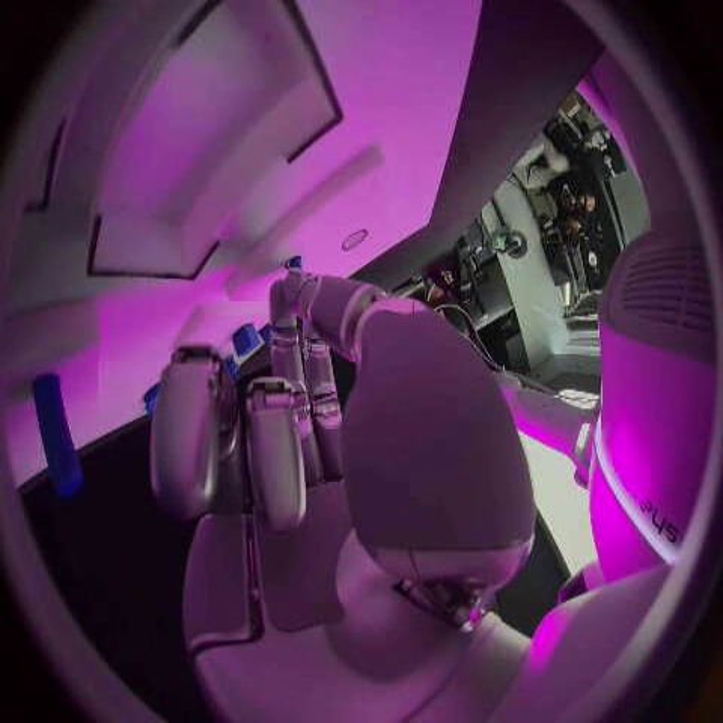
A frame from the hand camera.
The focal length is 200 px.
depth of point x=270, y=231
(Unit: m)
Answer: About 0.089 metres.
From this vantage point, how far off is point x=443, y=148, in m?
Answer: About 0.096 metres.
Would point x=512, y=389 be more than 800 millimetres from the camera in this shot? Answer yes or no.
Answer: No.
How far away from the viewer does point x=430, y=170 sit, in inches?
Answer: About 4.5 inches.
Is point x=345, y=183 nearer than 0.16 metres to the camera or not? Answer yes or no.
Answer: Yes.
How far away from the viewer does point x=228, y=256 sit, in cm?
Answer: About 8.6 centimetres.
